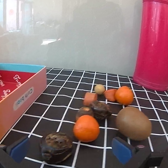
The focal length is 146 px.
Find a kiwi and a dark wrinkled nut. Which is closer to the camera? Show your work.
Kiwi: at (133, 123), depth ≈ 20.1 cm
Dark wrinkled nut: at (56, 150), depth ≈ 17.1 cm
Compare the depths: 17.1 < 20.1
Closer: dark wrinkled nut
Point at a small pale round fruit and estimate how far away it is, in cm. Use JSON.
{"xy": [99, 89], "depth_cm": 34.3}
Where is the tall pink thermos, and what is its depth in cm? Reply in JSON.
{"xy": [160, 32], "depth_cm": 32.8}
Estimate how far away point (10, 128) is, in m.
0.234
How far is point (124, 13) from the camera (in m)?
0.421
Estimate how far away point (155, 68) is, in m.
0.381
